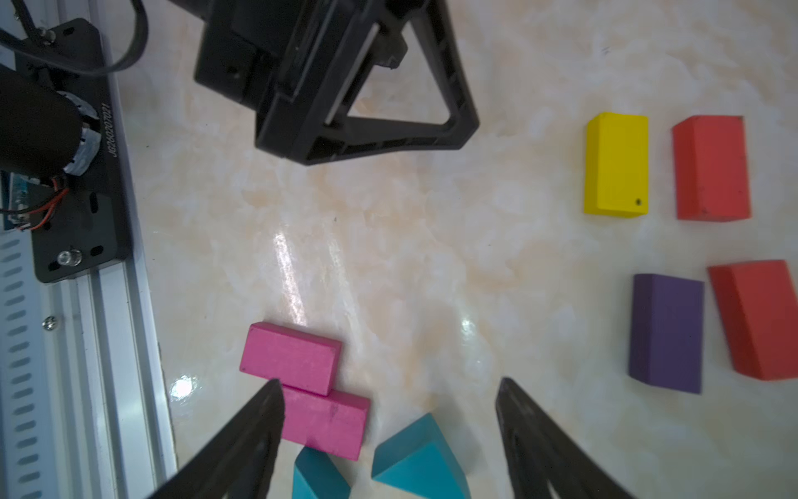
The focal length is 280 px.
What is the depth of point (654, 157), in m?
0.194
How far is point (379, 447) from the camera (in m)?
0.180
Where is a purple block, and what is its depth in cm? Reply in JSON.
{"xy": [666, 345], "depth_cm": 16.5}
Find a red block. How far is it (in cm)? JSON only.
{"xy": [713, 198], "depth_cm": 17.4}
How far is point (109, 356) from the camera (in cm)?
20.2
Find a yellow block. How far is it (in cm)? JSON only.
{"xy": [616, 179], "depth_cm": 18.0}
